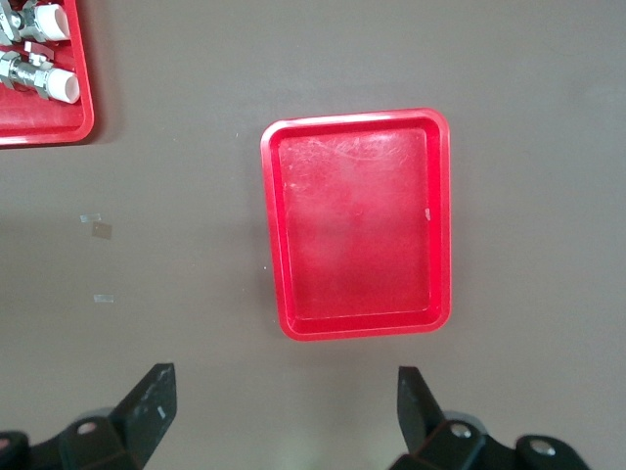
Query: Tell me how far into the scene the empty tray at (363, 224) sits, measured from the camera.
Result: About 58.0cm.
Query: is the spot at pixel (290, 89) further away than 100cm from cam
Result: Nope.
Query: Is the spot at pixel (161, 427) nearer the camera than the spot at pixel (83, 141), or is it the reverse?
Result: The spot at pixel (161, 427).
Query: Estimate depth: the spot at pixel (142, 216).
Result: About 57.9cm.
